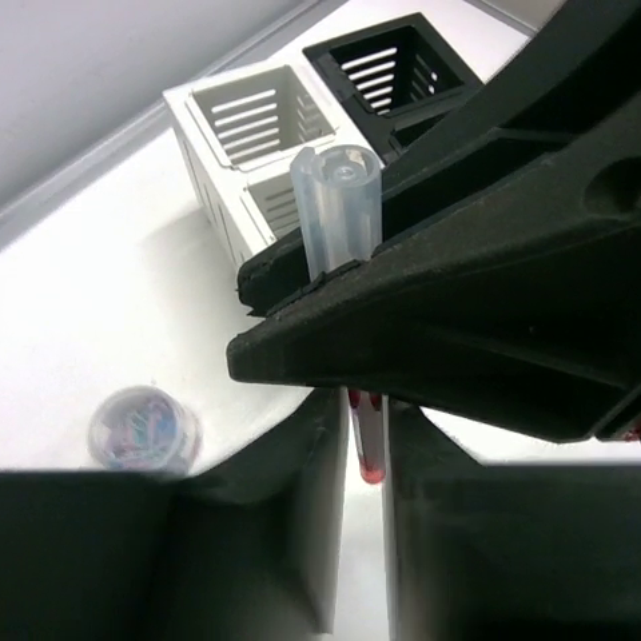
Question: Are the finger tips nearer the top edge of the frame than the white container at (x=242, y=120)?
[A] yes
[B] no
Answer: [B] no

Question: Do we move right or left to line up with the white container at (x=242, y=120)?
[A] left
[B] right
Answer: [A] left

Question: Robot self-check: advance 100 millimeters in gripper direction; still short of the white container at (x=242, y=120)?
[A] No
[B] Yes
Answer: [B] Yes

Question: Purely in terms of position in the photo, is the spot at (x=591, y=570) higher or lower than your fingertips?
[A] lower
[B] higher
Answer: [A] lower

